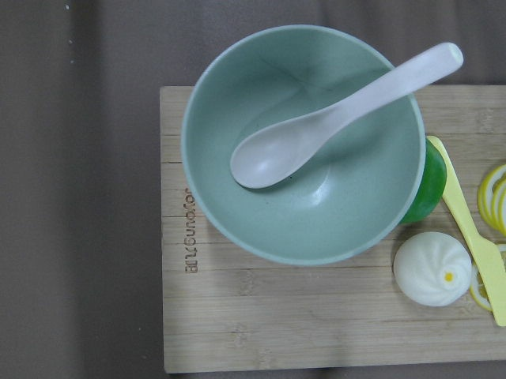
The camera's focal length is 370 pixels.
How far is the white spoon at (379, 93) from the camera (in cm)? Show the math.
True size ~ 15.0 cm
Opposite edges: (233, 175), (459, 50)
Apparent size = sqrt((459 - 233)**2 + (175 - 50)**2) = 258 px
Distance from the camera = focal length * true size / apparent size = 370 * 15.0 / 258 = 21.5 cm
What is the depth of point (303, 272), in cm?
31.1
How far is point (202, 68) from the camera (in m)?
0.314
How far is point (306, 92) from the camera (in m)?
0.254
